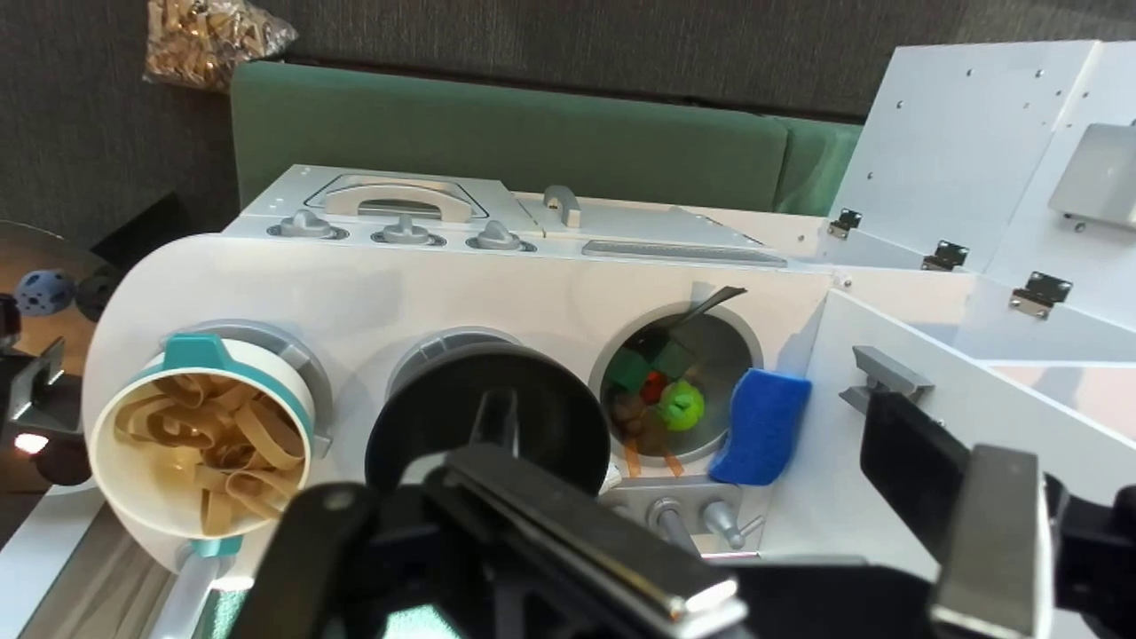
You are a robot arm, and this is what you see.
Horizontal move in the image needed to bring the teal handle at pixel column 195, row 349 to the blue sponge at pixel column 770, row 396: right.
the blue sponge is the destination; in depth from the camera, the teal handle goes farther
